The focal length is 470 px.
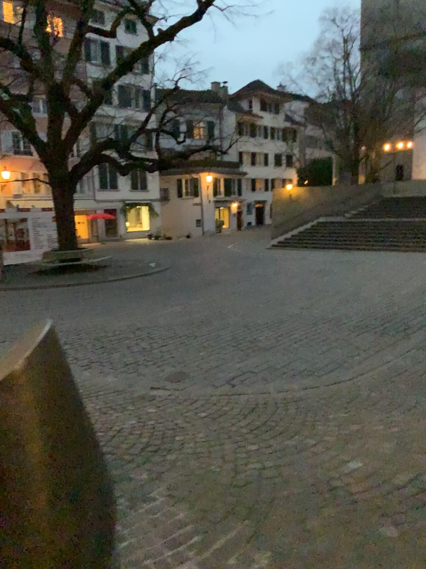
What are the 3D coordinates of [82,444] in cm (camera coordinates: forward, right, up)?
(185, -51, -66)

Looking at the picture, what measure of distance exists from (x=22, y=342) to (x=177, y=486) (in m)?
1.60

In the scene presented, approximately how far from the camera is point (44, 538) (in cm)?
156

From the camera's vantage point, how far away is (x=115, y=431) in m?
3.76

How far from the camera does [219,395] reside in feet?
15.6

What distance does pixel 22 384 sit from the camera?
1.62 m

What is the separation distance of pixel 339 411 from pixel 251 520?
6.23ft

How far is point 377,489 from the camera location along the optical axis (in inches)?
108

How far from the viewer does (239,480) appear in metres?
2.93

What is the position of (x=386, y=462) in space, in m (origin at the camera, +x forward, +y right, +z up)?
(3.08, 1.14, -1.21)

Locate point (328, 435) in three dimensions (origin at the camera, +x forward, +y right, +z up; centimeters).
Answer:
(360, 90, -121)

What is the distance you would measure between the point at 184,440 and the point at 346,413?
4.81ft

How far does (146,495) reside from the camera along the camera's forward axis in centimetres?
274

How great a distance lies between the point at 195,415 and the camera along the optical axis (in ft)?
13.6

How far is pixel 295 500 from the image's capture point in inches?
105
